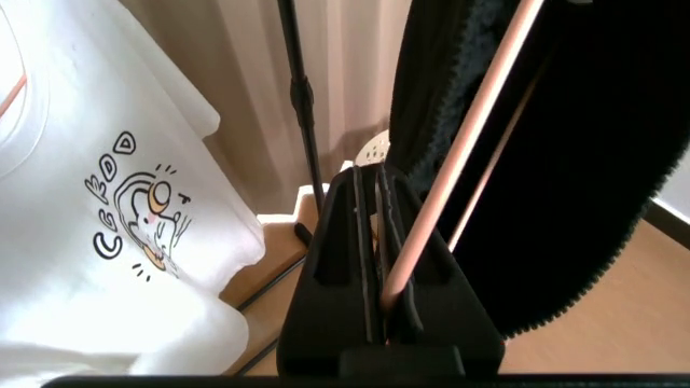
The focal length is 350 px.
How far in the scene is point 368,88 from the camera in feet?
3.648

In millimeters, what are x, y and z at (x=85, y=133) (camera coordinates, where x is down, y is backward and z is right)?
(-69, -395, -291)

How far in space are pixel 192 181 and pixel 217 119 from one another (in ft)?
0.392

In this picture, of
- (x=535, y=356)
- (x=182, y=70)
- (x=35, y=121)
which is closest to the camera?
(x=35, y=121)

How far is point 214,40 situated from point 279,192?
55.8cm

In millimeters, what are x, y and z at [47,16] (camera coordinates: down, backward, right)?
(-173, -342, -288)

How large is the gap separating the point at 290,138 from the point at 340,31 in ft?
1.145

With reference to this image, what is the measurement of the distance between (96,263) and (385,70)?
92.4 centimetres

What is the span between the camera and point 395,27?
969mm

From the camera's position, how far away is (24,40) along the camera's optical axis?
0.322 m

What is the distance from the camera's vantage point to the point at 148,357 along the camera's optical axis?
521 millimetres

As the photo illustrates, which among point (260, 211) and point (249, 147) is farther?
point (260, 211)

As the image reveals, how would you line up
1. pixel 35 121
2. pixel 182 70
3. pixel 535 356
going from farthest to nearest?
pixel 535 356
pixel 182 70
pixel 35 121

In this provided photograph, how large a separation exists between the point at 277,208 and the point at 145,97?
2.531ft

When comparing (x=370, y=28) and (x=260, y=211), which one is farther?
(x=260, y=211)

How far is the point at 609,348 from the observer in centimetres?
108.6

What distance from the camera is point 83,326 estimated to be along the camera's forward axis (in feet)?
1.287

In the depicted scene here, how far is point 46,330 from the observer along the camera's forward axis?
1.148ft

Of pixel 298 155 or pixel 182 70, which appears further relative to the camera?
pixel 298 155

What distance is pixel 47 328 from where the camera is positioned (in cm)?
35.1

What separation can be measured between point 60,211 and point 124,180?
0.119m

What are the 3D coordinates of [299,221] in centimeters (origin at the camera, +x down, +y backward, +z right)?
(10.3, -133.4, -16.5)

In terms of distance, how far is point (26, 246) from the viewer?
1.058ft
